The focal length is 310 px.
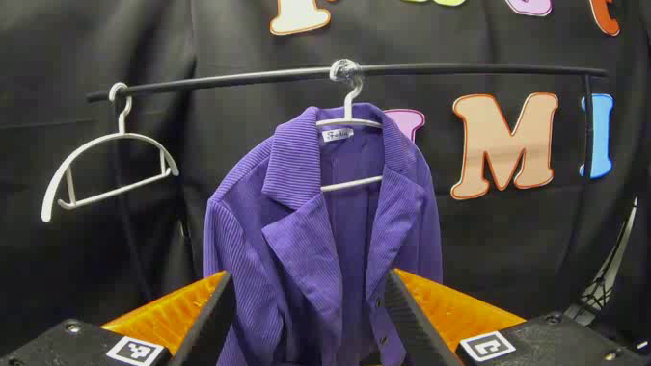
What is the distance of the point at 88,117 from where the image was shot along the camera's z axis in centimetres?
44.9

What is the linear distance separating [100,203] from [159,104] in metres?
0.301

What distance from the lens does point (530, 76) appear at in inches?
24.91

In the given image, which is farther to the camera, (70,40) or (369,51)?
(369,51)

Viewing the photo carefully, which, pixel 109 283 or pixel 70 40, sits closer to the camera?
pixel 70 40

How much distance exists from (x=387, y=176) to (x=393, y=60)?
1.414ft

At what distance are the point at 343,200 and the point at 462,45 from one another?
1.866 feet

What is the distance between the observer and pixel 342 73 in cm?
37.5

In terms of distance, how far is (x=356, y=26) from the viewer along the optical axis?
67.3 cm

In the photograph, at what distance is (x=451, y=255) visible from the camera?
2.564 feet

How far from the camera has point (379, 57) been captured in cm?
68.0

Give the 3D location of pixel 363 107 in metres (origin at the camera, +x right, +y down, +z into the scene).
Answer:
(0.052, -0.116, 0.405)

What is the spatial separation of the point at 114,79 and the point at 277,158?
1.567ft

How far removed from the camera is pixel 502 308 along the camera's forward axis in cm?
80.3

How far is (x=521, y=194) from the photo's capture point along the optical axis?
0.724 meters

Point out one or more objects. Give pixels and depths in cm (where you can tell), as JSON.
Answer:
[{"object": "empty white hanger", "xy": [107, 169]}, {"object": "black rail", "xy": [443, 69], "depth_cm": 37.7}, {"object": "purple jacket", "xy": [317, 246], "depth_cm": 33.6}]

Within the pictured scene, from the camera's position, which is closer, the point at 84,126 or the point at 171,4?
the point at 84,126

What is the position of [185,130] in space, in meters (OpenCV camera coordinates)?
(-0.368, -0.147, 0.740)
